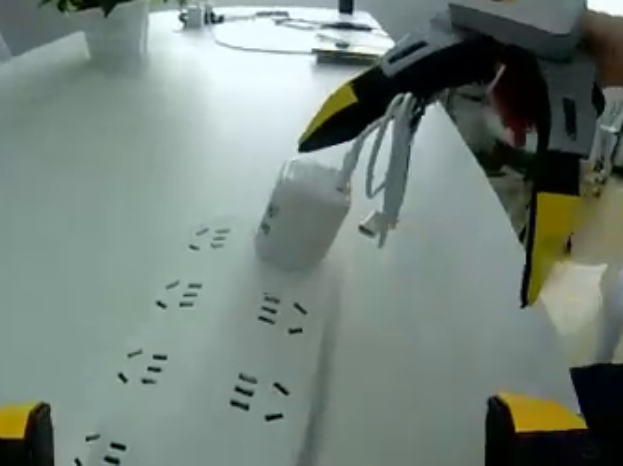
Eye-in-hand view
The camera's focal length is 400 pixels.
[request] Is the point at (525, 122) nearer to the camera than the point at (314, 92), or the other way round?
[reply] The point at (525, 122).
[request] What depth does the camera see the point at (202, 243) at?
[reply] Roughly 25.3cm.
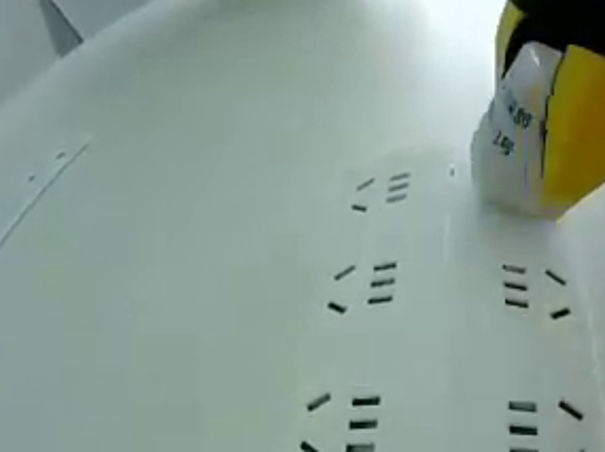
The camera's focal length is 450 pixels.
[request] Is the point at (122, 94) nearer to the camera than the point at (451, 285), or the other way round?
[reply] The point at (451, 285).
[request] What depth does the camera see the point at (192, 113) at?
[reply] Roughly 33.9cm.
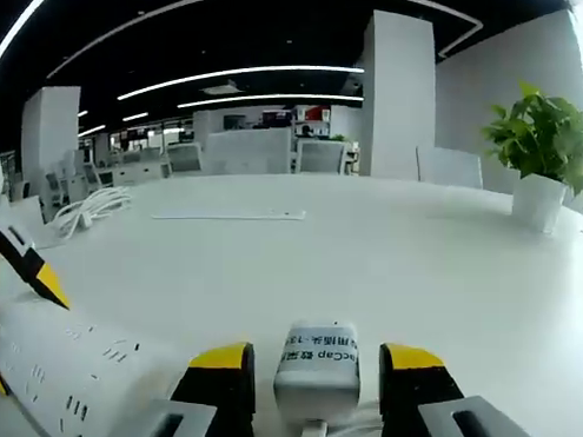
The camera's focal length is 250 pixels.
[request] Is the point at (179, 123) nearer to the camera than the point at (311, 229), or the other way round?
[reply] The point at (311, 229).
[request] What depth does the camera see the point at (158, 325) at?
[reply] Roughly 15.9cm.
